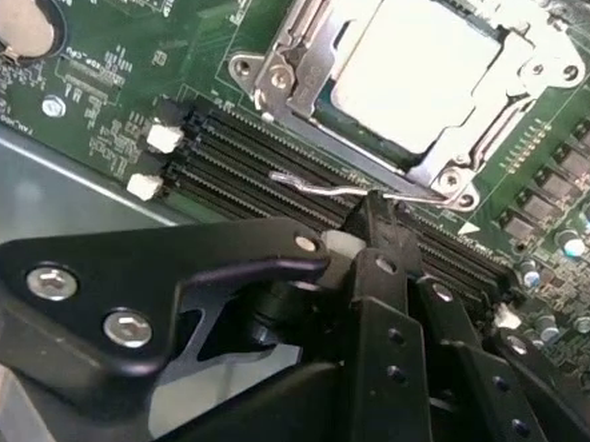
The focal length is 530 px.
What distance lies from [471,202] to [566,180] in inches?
1.35

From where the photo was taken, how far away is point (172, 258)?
0.089 meters

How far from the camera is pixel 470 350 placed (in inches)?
3.78

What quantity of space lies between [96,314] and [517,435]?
63 mm

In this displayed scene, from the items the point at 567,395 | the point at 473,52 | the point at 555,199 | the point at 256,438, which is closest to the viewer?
the point at 256,438

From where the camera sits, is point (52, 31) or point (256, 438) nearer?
point (256, 438)

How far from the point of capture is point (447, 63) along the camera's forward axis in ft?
0.549

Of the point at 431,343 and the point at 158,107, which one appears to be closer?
the point at 431,343

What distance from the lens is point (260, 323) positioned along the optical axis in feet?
0.353

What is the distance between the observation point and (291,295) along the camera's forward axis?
10.7 centimetres

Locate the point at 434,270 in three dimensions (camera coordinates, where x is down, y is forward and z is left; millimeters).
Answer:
(20, 211, -57)

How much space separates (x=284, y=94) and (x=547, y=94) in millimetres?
89

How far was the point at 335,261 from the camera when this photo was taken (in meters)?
0.121

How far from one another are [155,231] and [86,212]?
0.110m

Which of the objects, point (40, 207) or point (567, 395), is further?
point (40, 207)

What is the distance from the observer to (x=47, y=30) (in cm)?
17.9

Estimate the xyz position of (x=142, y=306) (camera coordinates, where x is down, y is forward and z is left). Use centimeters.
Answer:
(1.2, 7.6, 2.1)

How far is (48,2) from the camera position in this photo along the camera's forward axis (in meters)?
0.179

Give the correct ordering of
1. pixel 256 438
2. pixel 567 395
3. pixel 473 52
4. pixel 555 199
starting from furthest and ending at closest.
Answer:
pixel 555 199 → pixel 473 52 → pixel 567 395 → pixel 256 438

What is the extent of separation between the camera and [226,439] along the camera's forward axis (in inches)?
2.56

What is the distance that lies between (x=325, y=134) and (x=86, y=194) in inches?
3.50

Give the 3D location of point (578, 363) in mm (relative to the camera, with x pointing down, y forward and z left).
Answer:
(66, 231, -132)
